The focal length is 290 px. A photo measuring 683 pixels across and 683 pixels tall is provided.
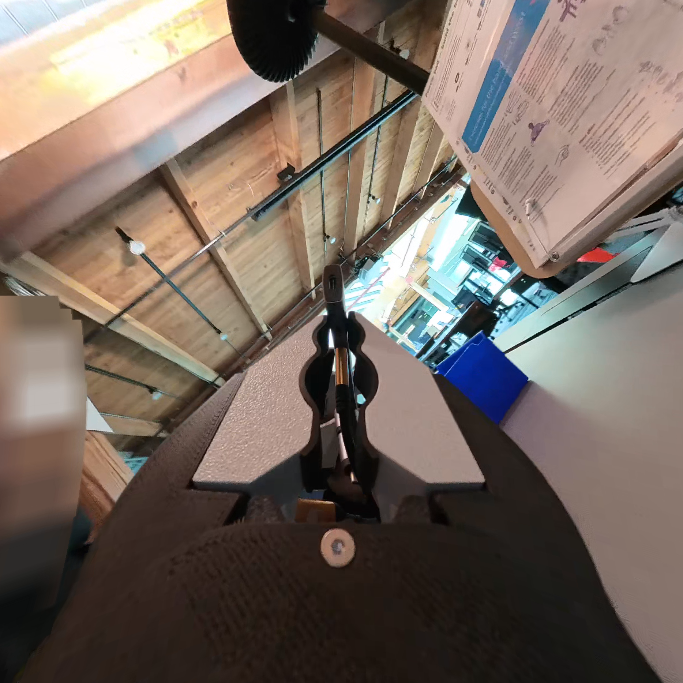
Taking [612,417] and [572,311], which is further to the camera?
[572,311]

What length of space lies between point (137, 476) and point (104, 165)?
1.919 m

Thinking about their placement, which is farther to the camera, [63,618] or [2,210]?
[2,210]

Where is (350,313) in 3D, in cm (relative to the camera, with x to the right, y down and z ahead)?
(0.4, -1.2, 13.0)

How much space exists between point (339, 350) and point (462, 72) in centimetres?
59.4

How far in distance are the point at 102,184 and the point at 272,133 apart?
224.4 cm

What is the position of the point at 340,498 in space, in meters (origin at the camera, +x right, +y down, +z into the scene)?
(-0.001, 0.130, 0.244)

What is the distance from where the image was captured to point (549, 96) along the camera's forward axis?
0.359m

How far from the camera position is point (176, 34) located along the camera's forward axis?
1.549 meters

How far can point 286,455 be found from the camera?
2.69 inches

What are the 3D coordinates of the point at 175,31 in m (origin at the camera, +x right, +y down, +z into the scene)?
(-0.872, -1.625, 1.540)

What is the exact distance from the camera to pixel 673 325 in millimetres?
277

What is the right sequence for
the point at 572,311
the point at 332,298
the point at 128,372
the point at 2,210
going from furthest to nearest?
the point at 128,372 > the point at 2,210 > the point at 572,311 > the point at 332,298

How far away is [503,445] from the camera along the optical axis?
7.3cm

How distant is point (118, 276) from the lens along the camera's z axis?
2.854 meters

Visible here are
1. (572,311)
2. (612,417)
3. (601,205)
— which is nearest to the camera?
(612,417)

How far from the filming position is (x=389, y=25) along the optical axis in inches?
128.15

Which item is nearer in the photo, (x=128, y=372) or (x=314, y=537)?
(x=314, y=537)

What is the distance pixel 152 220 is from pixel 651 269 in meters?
3.345

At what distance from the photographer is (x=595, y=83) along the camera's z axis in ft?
1.027

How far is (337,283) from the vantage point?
129 millimetres

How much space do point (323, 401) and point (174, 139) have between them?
5.749 feet

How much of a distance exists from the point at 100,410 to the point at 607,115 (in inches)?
200.36
